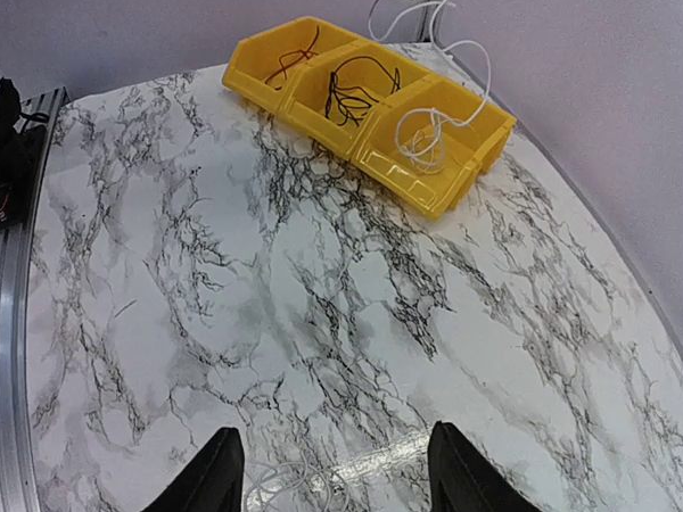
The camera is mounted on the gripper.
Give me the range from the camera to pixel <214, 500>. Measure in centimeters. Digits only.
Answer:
7.0
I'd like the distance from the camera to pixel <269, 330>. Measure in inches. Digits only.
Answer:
13.6
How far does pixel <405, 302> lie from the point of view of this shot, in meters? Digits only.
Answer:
0.374
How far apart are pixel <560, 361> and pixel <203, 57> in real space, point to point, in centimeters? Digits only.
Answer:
72.5
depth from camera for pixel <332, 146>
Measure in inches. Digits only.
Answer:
17.3
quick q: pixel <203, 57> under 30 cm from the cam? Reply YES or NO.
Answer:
NO
